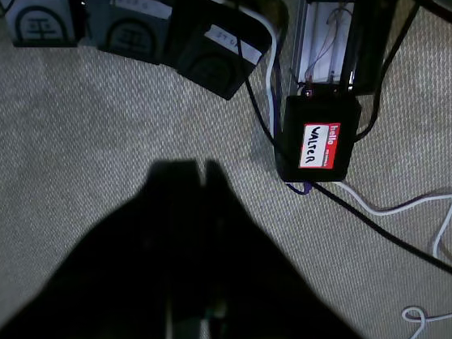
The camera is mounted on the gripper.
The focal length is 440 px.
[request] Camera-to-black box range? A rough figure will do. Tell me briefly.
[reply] Close to 22 inches.
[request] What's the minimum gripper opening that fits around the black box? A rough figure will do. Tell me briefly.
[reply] That'd be about 4 inches.
